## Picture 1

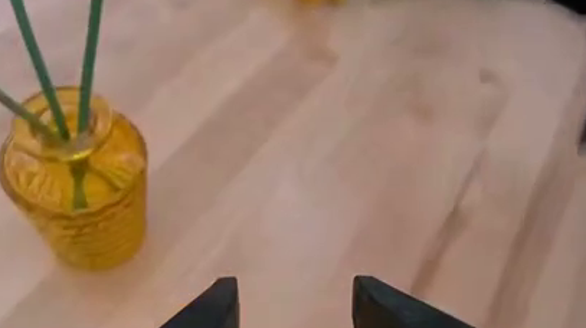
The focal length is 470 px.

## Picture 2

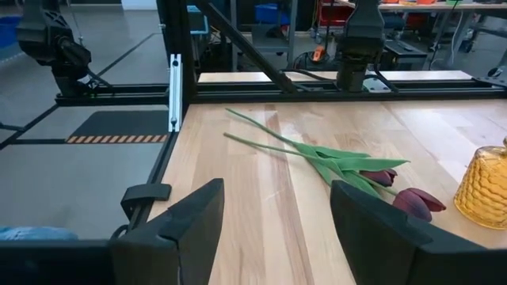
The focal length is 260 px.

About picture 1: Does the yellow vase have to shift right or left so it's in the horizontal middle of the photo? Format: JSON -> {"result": "right"}
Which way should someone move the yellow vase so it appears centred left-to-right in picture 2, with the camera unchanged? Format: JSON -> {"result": "left"}
